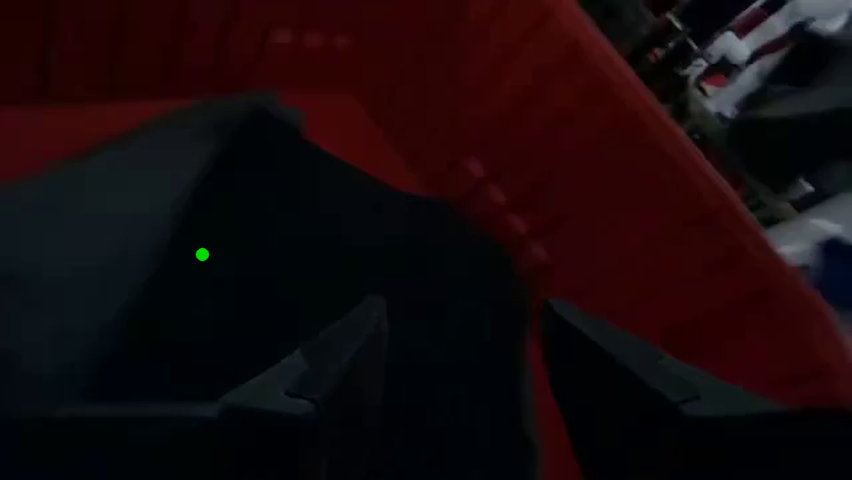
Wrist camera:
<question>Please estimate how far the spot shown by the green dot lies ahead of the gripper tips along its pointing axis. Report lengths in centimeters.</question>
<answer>8.2</answer>
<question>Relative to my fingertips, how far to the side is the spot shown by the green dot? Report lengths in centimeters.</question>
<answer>11.2 left</answer>
